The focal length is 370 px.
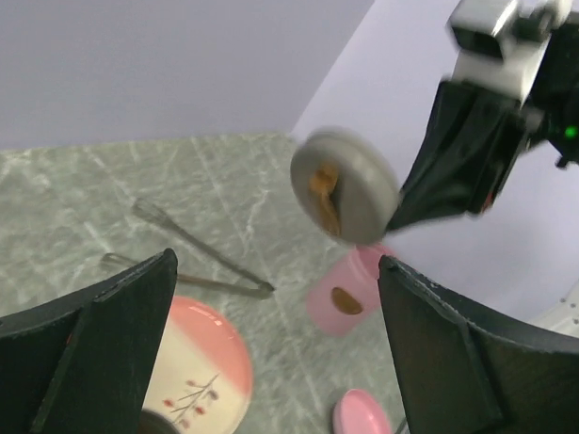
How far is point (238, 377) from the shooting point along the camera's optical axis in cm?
50.2

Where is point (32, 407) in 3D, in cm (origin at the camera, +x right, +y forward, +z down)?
(-4.8, 6.9, 3.6)

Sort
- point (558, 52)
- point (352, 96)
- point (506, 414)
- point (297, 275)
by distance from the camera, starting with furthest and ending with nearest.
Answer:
point (352, 96), point (297, 275), point (558, 52), point (506, 414)

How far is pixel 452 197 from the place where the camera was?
298mm

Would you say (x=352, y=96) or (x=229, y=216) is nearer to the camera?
(x=229, y=216)

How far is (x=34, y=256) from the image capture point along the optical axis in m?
0.48

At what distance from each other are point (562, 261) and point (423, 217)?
2.236ft

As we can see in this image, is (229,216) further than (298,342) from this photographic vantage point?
Yes

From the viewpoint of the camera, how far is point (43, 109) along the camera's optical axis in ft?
1.85

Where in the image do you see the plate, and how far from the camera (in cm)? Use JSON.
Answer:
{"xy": [193, 376], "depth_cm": 47.4}

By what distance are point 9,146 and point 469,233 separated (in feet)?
3.06

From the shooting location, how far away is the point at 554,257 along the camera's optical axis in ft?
2.58

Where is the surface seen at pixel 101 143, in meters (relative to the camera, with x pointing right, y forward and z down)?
(-0.349, 0.680, -0.136)

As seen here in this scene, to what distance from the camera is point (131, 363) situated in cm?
10.9

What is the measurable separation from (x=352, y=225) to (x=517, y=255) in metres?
0.71

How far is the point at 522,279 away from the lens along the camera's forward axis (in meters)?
0.83

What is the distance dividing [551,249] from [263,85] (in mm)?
742

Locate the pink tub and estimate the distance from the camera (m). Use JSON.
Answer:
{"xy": [348, 291], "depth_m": 0.589}

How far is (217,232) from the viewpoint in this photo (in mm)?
679

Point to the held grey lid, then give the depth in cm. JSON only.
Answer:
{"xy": [344, 186], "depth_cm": 28.5}
